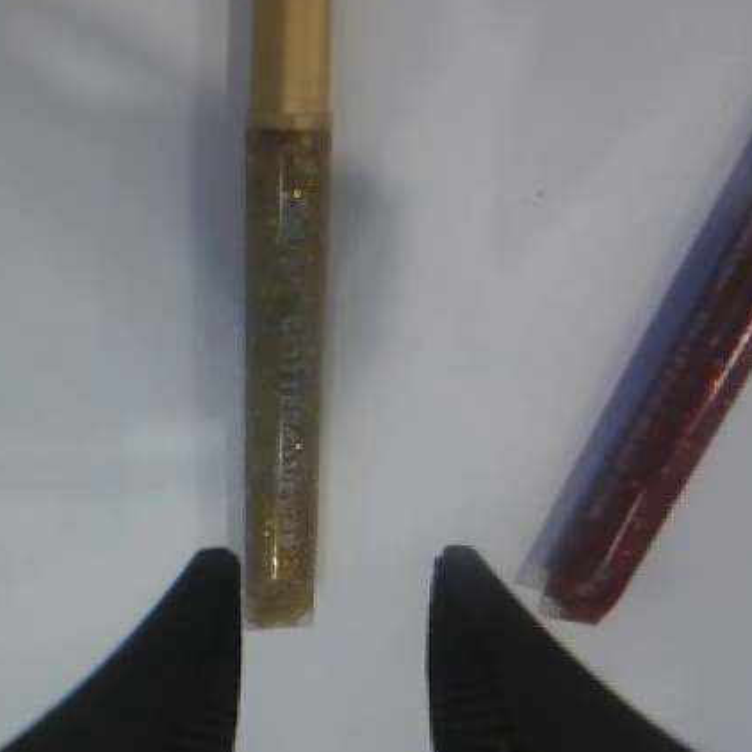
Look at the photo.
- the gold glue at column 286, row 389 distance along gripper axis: 1.6 in
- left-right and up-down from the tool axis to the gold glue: 0.3 in to the left / 0.6 in up
